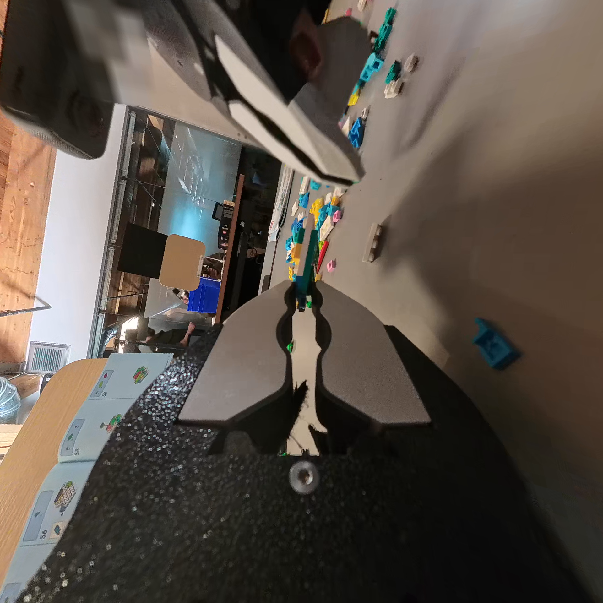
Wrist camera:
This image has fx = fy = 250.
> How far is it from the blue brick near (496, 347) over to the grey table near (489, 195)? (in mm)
roughly 56 mm
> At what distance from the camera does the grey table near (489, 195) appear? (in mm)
roughly 93 mm
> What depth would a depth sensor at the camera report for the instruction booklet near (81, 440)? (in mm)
roughly 406 mm
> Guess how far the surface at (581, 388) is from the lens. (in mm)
roughly 62 mm
